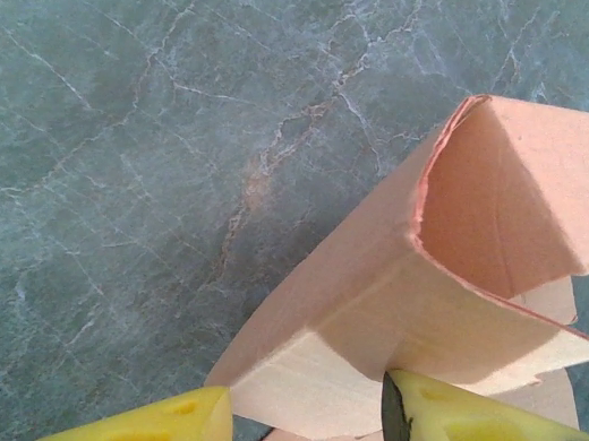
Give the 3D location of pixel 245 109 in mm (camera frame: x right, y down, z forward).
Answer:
(-18, -42, 167)

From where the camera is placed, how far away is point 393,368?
0.090m

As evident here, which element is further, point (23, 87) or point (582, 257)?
point (23, 87)

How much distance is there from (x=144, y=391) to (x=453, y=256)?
10.0 centimetres

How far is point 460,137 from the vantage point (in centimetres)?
9.0

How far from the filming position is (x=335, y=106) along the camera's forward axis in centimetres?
19.0

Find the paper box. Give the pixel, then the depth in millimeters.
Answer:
[532, 195], 79 millimeters

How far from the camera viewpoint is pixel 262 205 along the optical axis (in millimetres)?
165

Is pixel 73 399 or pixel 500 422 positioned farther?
pixel 73 399

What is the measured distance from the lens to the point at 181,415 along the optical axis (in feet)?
0.238

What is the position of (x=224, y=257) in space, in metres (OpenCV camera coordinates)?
(-0.024, 0.013, 0.154)

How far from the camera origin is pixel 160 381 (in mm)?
137

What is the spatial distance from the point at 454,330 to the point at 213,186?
101 mm

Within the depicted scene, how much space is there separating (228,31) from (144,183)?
2.70 inches

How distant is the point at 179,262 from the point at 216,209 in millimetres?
23

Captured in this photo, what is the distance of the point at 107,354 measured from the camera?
131 millimetres

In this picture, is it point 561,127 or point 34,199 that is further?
point 34,199

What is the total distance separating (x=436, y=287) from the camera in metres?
0.070
